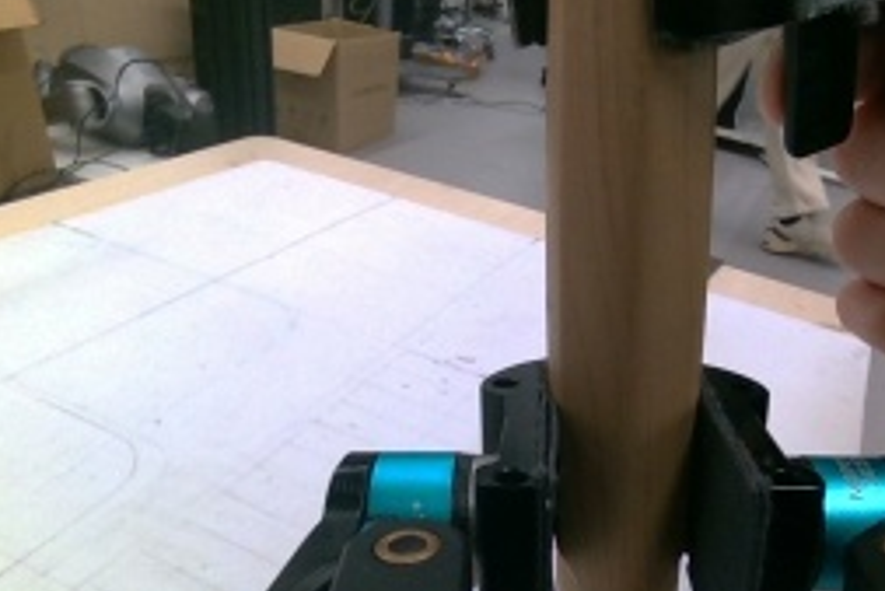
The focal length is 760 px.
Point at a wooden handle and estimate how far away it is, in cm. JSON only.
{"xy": [631, 85], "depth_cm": 7.8}
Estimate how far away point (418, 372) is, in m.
0.398
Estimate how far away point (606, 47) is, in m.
0.078
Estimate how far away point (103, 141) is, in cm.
224.1
